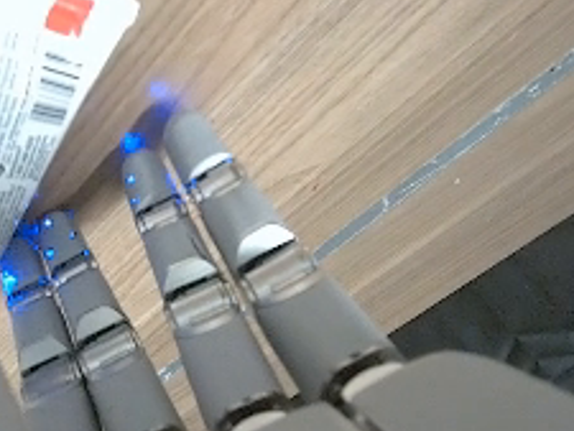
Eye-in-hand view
> Estimate the camera's range to the spot at (248, 49). Measure in cm. Just the number.
18
> Is the spot at (281, 172) more in the foreground than the tube located at (8, 82)?
No.
> Depth estimate for the spot at (302, 26), please. Measure in cm. Just the number.
19
> What is the range offset of the spot at (547, 269) behind the spot at (304, 121) (cm)? Just the number.
33
